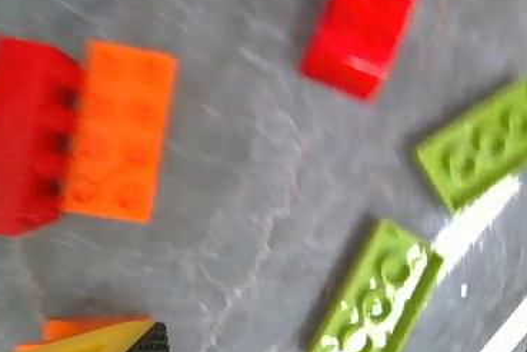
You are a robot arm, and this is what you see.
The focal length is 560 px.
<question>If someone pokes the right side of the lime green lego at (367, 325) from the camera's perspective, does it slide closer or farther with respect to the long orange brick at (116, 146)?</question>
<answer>Closer.</answer>
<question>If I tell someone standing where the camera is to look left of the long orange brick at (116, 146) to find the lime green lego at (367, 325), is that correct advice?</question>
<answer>No.</answer>
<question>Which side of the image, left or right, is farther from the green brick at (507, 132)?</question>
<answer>Left.</answer>
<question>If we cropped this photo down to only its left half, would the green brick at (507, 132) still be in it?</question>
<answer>No.</answer>
